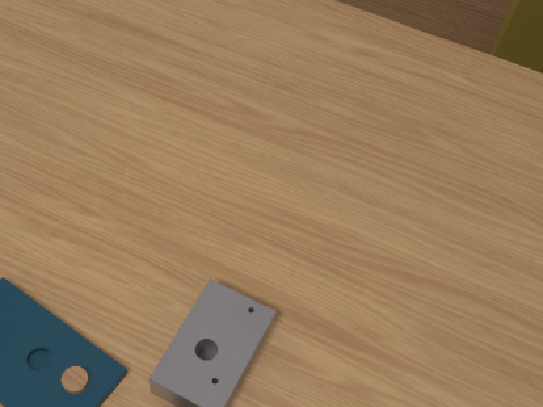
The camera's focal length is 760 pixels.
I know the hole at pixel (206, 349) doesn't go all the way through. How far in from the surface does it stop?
Approximately 29 mm.

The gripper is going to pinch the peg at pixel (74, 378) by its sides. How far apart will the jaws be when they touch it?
Approximately 22 mm.

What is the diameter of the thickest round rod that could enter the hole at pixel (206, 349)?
Approximately 19 mm.

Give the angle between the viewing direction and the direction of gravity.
Approximately 33 degrees.

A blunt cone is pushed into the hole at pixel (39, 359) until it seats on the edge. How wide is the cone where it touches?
Approximately 21 mm.

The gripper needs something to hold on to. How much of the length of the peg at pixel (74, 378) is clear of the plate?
Approximately 6 mm.

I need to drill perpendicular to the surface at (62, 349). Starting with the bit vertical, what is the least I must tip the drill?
Approximately 0 degrees.

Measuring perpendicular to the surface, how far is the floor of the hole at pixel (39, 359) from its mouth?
Approximately 7 mm.

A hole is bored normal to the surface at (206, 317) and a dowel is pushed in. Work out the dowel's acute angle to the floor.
Approximately 90 degrees.

